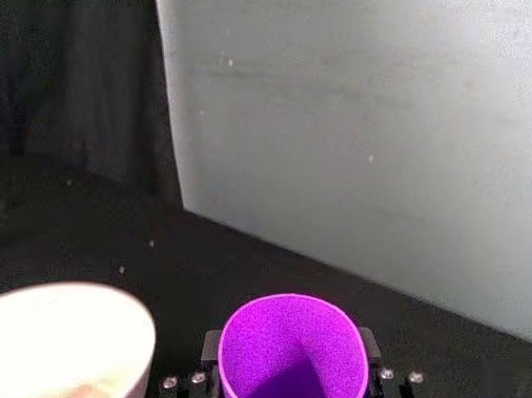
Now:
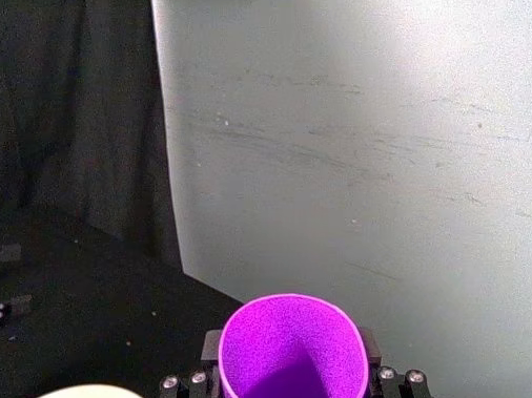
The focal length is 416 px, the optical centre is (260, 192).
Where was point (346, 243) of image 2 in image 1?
[362, 183]
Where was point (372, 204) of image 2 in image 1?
[390, 137]
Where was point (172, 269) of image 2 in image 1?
[172, 208]
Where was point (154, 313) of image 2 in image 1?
[151, 243]
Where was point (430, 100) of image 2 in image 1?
[456, 9]
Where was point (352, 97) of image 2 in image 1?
[367, 16]
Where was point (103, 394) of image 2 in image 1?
[80, 298]
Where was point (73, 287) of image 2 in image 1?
[62, 221]
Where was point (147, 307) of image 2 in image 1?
[143, 239]
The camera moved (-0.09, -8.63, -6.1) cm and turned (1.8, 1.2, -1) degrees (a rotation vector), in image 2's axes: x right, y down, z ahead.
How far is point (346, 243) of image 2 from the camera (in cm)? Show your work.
In image 1: (362, 183)
Lens distortion: small
With the camera's turn undone = (362, 183) rotated by (-1.8, -1.2, 1) degrees = (353, 198)
Parallax in y = 198 - 243 = -45 px
Pixels from centre = 198 - 192 = 6 px
Depth = (focal length × move down - pixels from centre × move ahead) / parallax = (416 × (-8.63) - 6 × (-6.1)) / (-45) = (-3590.08 - (-36.6)) / (-45) = -3553.48 / (-45) = 79.0 cm
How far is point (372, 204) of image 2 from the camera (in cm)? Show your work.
In image 1: (390, 137)
Lens distortion: small
With the camera's turn undone = (390, 137) rotated by (-1.8, -1.2, 1) degrees = (381, 153)
Parallax in y = 153 - 204 = -51 px
Pixels from centre = 153 - 192 = -39 px
Depth = (focal length × move down - pixels from centre × move ahead) / parallax = (416 × (-8.63) - (-39) × (-6.1)) / (-51) = (-3590.08 - 237.9) / (-51) = -3827.98 / (-51) = 75.1 cm
